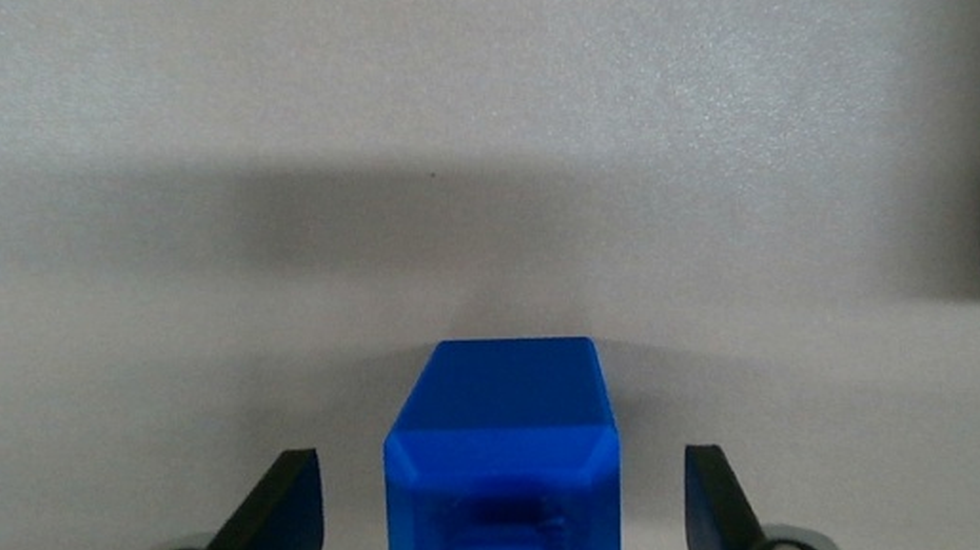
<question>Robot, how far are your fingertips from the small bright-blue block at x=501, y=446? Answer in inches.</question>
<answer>0.6 in</answer>
